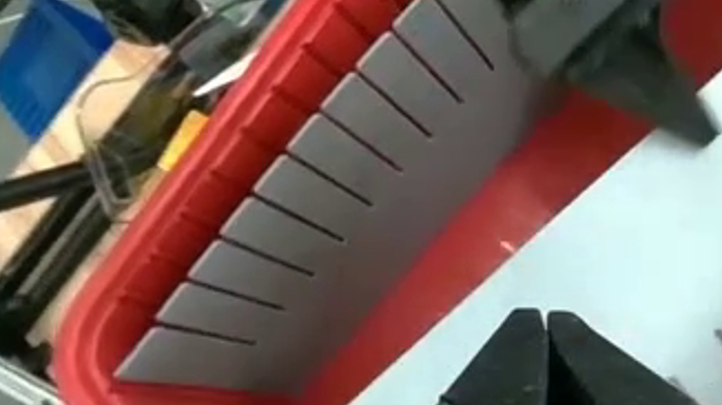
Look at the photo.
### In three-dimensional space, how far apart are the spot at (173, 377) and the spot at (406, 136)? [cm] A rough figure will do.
21 centimeters

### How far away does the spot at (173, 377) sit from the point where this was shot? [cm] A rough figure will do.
48 centimeters

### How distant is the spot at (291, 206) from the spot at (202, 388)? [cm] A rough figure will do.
14 centimeters

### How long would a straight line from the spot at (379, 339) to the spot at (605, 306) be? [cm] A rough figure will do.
26 centimeters

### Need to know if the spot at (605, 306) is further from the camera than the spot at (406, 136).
No

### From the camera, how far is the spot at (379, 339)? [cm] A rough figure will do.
55 centimeters

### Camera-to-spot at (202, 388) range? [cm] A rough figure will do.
50 centimeters

